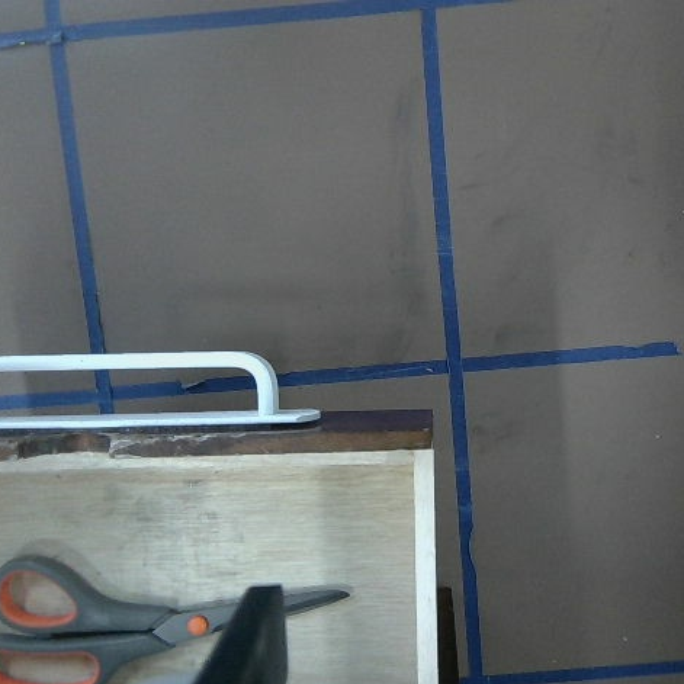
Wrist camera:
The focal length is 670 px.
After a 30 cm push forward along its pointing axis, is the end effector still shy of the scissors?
no

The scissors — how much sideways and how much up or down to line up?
Shift it 19.1 cm left and 11.1 cm down.

